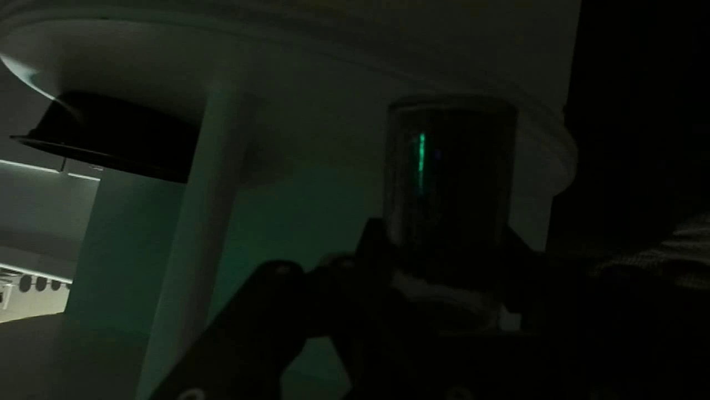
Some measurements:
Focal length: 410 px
Operator: Taking depth into account, what's the distance between the spot at (171,224) and the pale shelf at (310,71)? Use mm. No need to be exact. Leave out the unit.
Robot: 358
Operator: Which one's nearer, the pale shelf at (310,71) or the upright post at (204,183)?
Robot: pale shelf
Operator: Please report the distance between the lens and the spot at (341,144). Use mm. No need to be exact. Leave out the unit.
Robot: 374
Operator: What's the distance from my viewpoint to the spot at (115,203)? Use mm. No need to be exact. Leave out the unit.
Robot: 517
Operator: distance camera the spice bottle at (449,173)
Use mm. No need to be exact. Leave out the unit.
Robot: 136
Operator: Say the depth of the spot at (106,308). Use mm. No need to be exact. Leave out the unit.
Robot: 500
